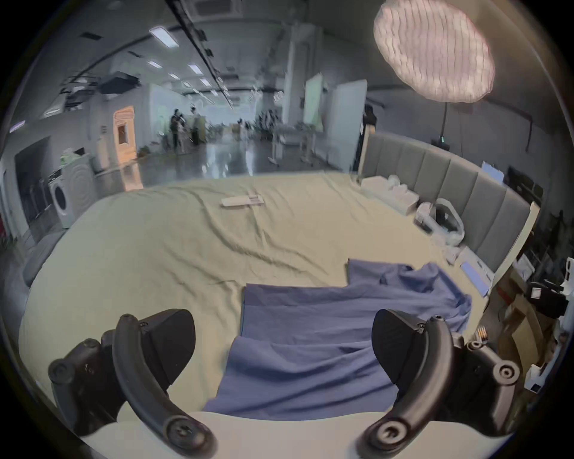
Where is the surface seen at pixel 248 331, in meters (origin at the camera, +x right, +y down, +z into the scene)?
(-0.064, 0.167, 0.243)

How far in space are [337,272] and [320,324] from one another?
14.2 centimetres

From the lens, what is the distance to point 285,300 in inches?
11.91

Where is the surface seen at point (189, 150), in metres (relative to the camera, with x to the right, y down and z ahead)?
(-3.137, -2.572, 4.462)

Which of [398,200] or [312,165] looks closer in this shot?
[398,200]

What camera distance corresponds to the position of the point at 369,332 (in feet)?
0.82

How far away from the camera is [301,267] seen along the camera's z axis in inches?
15.08

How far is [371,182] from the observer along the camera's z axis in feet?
2.70

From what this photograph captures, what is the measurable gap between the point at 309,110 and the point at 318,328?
460.1 centimetres

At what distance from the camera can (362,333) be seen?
0.818 ft

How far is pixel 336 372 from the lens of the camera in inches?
7.63

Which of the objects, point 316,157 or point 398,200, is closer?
point 398,200

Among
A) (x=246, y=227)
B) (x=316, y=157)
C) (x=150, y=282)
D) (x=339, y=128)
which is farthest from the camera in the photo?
(x=316, y=157)

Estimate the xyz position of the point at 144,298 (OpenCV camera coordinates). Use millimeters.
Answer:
(-298, 141, 253)

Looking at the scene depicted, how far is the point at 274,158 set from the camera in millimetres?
3440

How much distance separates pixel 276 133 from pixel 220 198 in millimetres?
2818

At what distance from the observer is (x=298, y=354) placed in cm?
21.8

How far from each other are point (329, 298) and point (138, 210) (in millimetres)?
769

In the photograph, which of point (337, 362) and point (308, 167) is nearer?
point (337, 362)

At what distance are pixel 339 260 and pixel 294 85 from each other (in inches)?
244.61

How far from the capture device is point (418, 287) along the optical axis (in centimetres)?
30.4

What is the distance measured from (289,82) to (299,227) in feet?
20.03

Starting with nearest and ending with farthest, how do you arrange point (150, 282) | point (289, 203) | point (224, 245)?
point (150, 282) < point (224, 245) < point (289, 203)
